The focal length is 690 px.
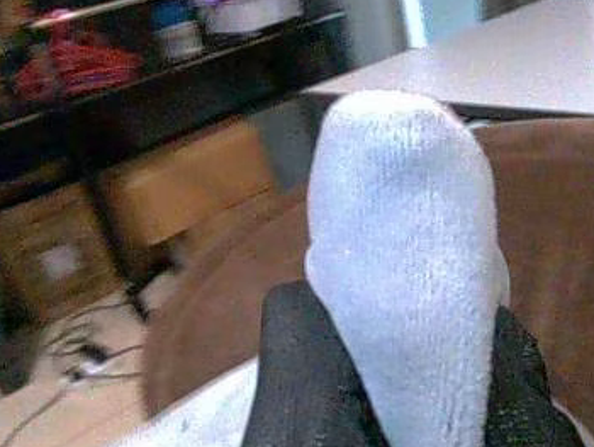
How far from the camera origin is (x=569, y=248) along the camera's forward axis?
2.003ft

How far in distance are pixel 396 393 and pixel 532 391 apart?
0.017m

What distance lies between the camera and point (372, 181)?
0.215ft

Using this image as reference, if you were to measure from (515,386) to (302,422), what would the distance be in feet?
0.075

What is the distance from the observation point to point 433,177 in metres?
0.064

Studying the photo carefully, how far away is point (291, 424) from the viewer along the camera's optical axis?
65mm

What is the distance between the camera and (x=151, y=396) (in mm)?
792

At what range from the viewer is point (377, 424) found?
6.3cm

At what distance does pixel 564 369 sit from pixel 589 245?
114 mm

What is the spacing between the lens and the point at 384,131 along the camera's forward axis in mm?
62

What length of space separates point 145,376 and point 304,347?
76.5 cm

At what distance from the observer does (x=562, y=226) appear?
62.1 centimetres

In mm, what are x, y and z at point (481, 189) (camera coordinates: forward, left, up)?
(67, -18, 3)

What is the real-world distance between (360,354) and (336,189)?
0.054 ft

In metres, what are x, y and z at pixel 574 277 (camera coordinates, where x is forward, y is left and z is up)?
(0.602, -0.249, -0.049)

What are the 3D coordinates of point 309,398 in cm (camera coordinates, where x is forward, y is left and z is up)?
(6.7, -0.1, -1.7)

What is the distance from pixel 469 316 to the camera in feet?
0.201
